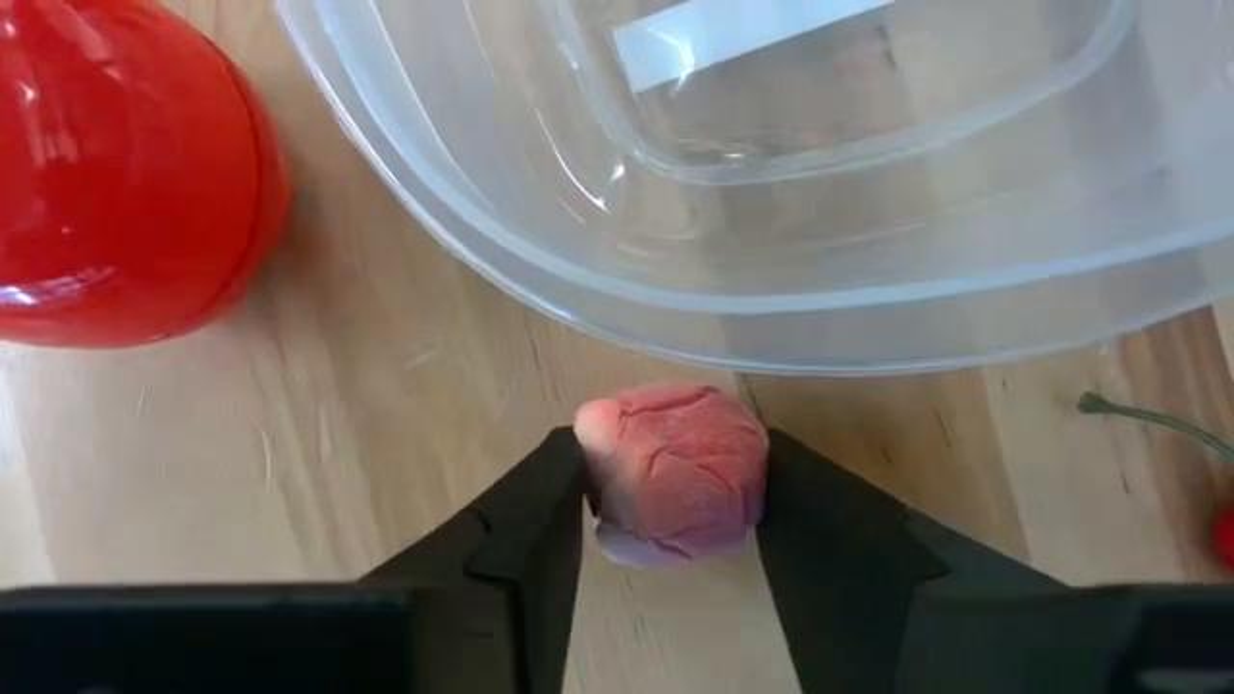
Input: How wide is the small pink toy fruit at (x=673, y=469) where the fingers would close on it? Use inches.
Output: approx. 1.1 in
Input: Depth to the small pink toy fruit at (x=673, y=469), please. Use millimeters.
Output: approx. 92 mm
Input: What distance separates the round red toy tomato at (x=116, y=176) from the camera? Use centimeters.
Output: approx. 8.3 cm
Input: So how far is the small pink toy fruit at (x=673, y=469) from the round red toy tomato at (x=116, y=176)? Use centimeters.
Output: approx. 8.6 cm
